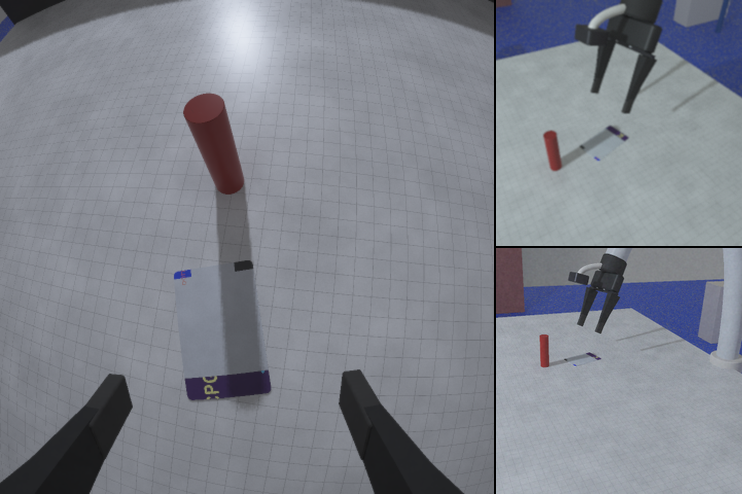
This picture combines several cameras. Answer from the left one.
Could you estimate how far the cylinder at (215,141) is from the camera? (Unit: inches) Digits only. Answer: 6.0
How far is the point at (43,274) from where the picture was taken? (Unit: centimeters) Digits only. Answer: 21.3
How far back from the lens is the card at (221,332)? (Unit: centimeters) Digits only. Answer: 18.4
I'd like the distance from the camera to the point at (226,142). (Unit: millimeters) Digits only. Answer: 158
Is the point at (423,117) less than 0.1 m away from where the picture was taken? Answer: No.
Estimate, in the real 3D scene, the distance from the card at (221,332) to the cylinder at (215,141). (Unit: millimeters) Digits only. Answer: 114
